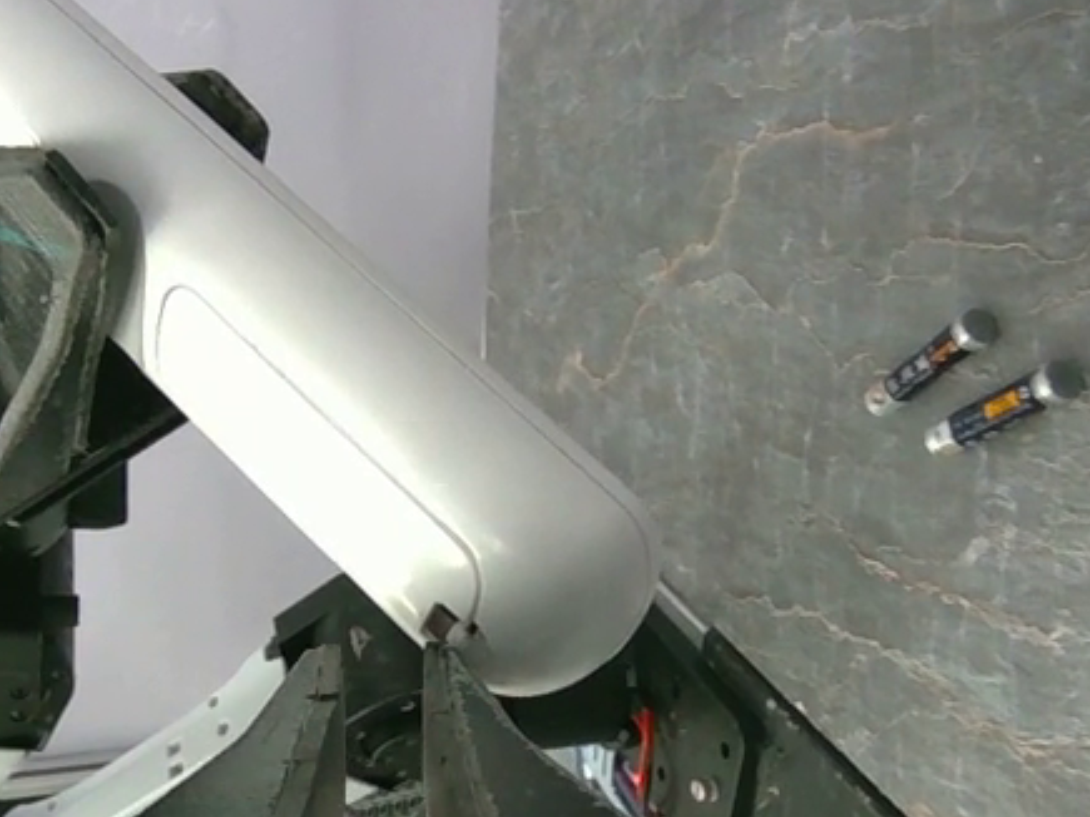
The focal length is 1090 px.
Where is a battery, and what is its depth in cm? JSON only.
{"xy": [970, 334], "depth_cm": 26.5}
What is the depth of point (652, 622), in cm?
44.6
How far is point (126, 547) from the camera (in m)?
0.72
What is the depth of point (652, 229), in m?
0.44
